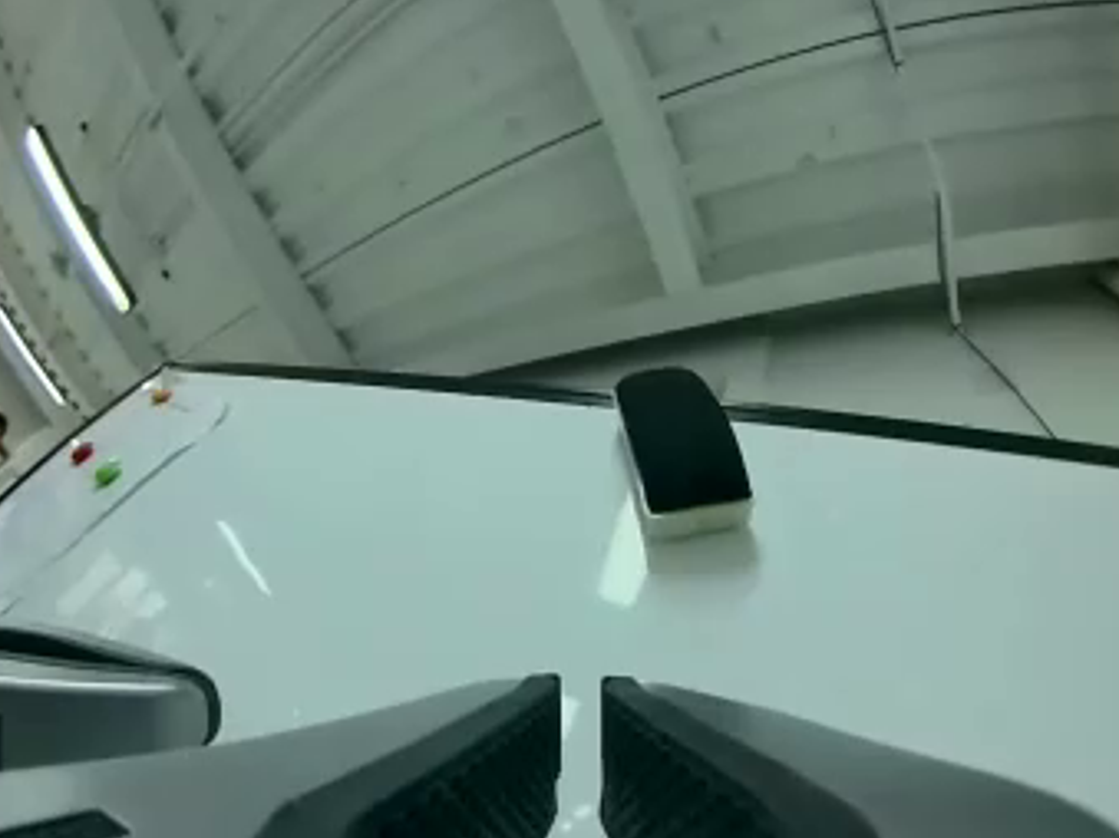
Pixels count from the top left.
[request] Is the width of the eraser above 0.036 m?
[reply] yes
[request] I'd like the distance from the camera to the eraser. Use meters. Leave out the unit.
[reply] 0.241
